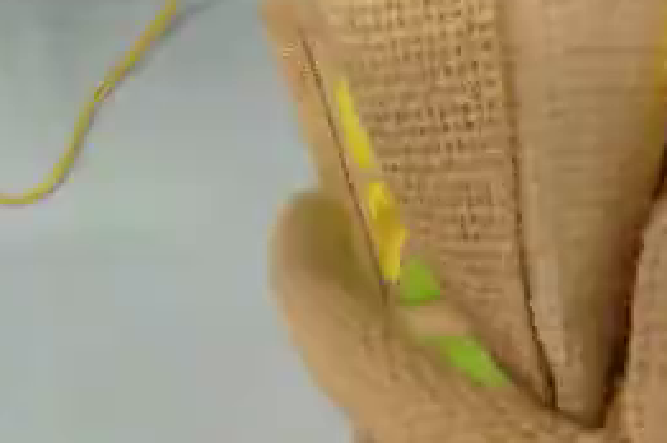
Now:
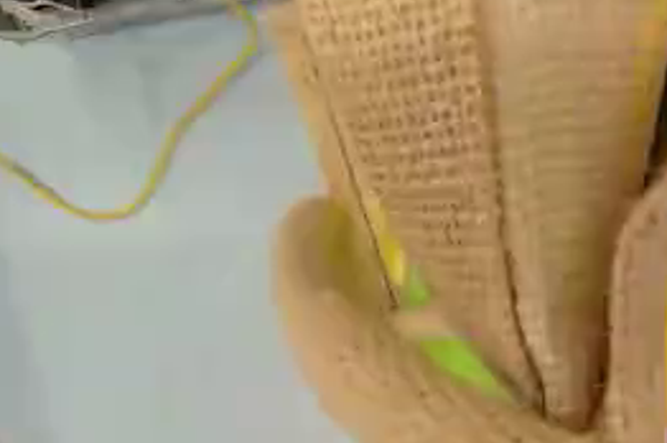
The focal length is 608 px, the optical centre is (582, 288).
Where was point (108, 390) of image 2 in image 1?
[22, 398]
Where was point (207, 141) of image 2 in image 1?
[128, 114]
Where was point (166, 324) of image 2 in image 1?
[86, 323]
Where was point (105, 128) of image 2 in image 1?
[11, 100]
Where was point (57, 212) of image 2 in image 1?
out of view
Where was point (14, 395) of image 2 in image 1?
out of view
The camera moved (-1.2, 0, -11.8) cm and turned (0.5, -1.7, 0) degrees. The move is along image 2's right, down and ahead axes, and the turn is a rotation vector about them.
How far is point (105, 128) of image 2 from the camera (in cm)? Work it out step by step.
Match in image 1: (11, 100)
Lens distortion: too large to triangulate
Estimated depth ≈ 110.8 cm
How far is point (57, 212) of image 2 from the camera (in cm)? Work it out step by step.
Match in image 1: out of view, so can't triangulate
Estimated depth ≈ 114.7 cm
